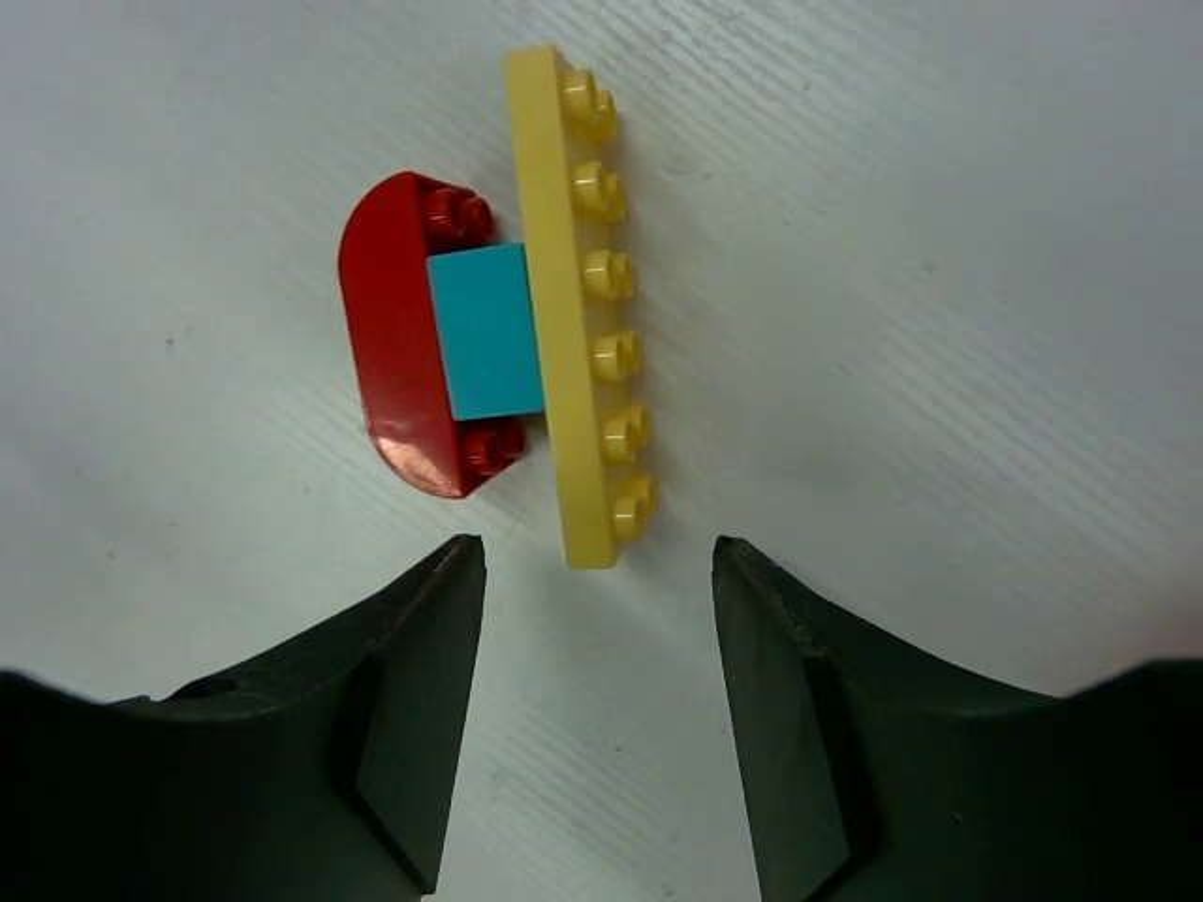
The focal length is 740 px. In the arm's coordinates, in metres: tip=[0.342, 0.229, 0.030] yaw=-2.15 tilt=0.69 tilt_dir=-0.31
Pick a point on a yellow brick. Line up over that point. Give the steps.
Yellow brick: pixel (561, 121)
Going straight down, the gripper lands at: (595, 551)
Gap right in the image ≈ -0.003 m
Gap up in the image ≈ 0.080 m
Image right, in the arm's axes = (cos(yaw), sin(yaw)) = (cos(-2.15), sin(-2.15)) = (-0.547, -0.837)
Image up, in the arm's axes = (-sin(yaw), cos(yaw)) = (0.837, -0.547)
Move = gap right * image right + gap up * image up = -0.003 * (-0.547, -0.837) + 0.080 * (0.837, -0.547) = (0.069, -0.041) m
New position = tip + move = (0.342, 0.229) + (0.069, -0.041) = (0.411, 0.188) m
Length of the move = sqrt(0.069^2 + (-0.041)^2) = 0.080 m
Already lined up (within 0.02 m)? 0.080 >= 0.02, so no
